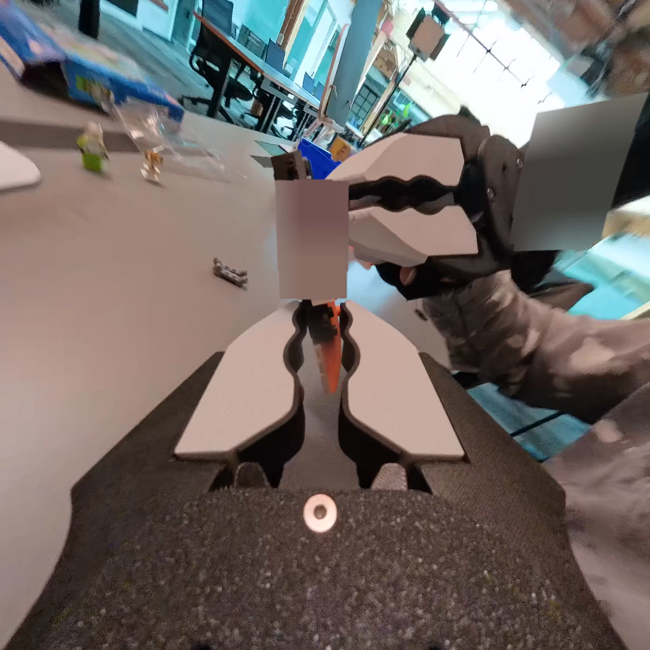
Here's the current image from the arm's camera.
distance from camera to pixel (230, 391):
3.1 in.
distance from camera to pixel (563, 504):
8.0 in.
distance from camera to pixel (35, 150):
10.2 in.
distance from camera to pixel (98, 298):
7.7 in.
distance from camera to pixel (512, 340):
12.2 in.
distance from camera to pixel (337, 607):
1.5 in.
